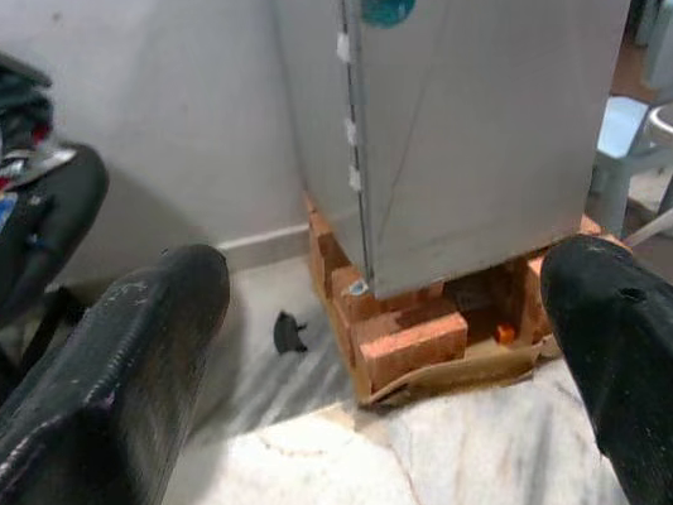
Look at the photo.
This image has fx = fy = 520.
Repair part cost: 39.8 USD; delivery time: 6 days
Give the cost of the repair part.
39.8 USD
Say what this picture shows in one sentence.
A large grey metal cabinet or appliance stands on orange bricks beside a pale wall, seen between two black gripper fingers.
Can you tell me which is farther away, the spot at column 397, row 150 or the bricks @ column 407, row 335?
bricks @ column 407, row 335
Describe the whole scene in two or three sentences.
A tall grey metal cabinet or appliance is raised on orange bricks, with a piece of brown cardboard-like material under them, on a pale marbled floor. A small dark object lies on the floor near the wall, a black padded item is at the left, and light blue-grey plastic furniture is at the right. Two black gripper fingers reach into the view from the sides.
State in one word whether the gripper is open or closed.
Open
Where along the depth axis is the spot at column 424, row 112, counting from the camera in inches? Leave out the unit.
27.8
